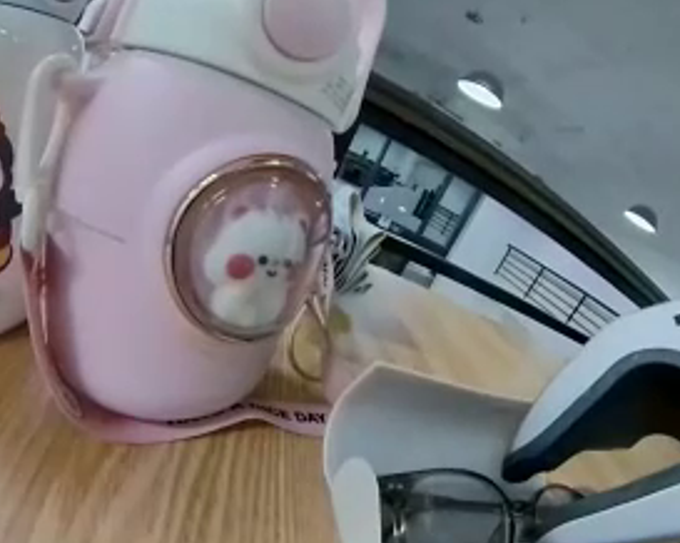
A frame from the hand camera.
Between the surface at (227, 484) and the surface at (188, 155), the object deeper in the scene is the surface at (227, 484).
In this image, the depth of the surface at (200, 245) is roughly 0.104 m.
The segment joining the surface at (188, 155) and the surface at (203, 300) has a length of 0.039 m.
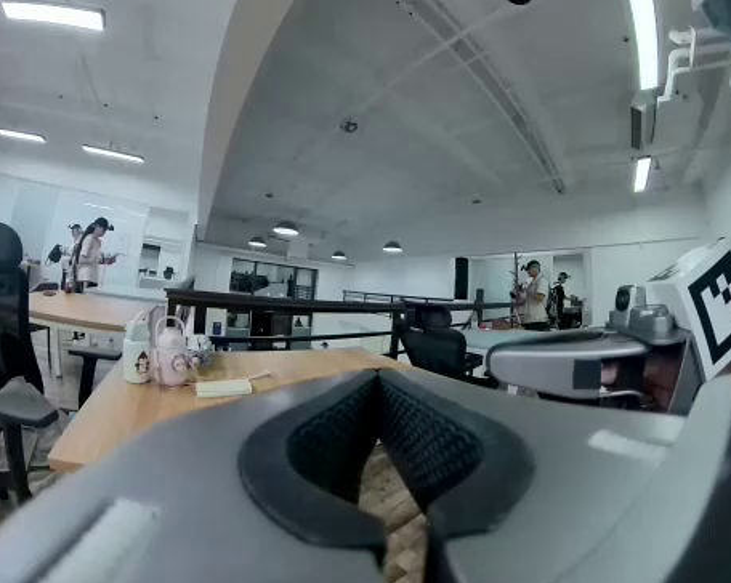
Between the surface at (222, 261) and the surface at (399, 141), the object deeper in the scene is the surface at (222, 261).
In this image, the depth of the surface at (282, 213) is roughly 6.066 m.
The segment joining the surface at (282, 213) and the surface at (332, 143) has a length of 3.058 m.
